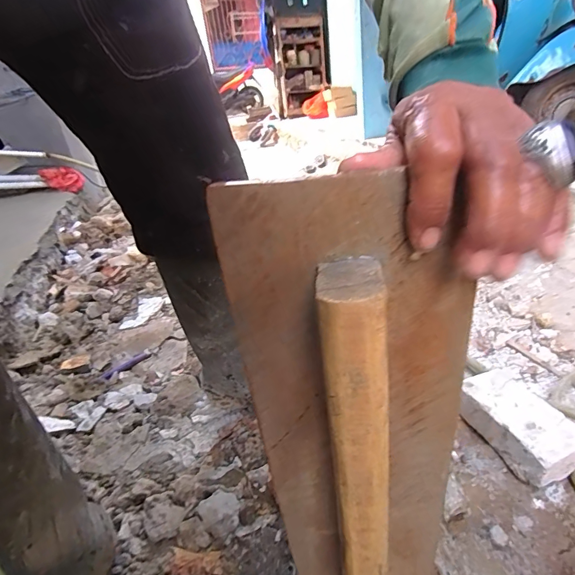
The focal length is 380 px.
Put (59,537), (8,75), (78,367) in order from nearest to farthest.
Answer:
(59,537) → (78,367) → (8,75)

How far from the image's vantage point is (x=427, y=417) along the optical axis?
25.8 centimetres

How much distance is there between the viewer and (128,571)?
20.11 inches

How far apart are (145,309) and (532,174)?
3.710ft

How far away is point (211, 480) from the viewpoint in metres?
0.601

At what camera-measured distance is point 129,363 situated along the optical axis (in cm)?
97.9

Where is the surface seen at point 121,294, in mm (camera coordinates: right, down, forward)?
(-532, 27, 1286)

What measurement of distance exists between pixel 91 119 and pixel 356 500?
0.457 meters

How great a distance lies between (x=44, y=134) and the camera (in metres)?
2.198

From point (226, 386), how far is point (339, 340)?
582 millimetres

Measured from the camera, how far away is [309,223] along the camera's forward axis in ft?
0.709

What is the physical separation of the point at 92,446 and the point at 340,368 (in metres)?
0.714

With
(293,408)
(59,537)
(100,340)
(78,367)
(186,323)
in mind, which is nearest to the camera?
(293,408)

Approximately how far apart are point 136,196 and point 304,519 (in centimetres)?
41.6

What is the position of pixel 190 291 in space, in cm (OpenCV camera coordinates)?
(-14.6, 0.8, 59.8)

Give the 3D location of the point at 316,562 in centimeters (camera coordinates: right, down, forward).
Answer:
(2.7, 25.7, 33.6)

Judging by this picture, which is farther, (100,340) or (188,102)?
(100,340)

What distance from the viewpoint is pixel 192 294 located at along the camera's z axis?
60.0 cm

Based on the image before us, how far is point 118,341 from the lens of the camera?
1055 mm

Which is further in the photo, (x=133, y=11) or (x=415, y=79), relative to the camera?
(x=133, y=11)

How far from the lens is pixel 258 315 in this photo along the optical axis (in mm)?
237

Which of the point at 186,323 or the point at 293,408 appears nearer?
the point at 293,408

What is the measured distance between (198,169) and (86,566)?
1.542 feet
